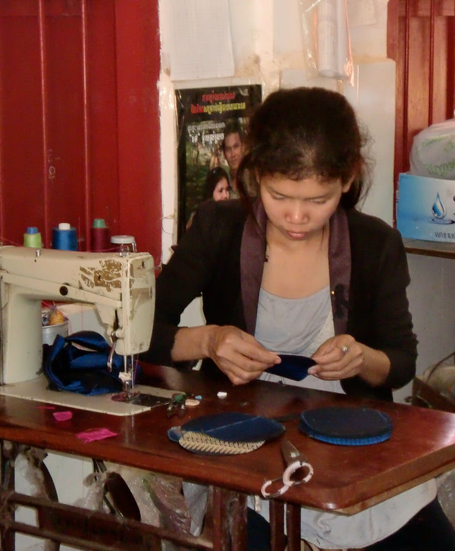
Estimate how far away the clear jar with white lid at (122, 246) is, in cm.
227.3
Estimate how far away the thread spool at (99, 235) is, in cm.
227.0
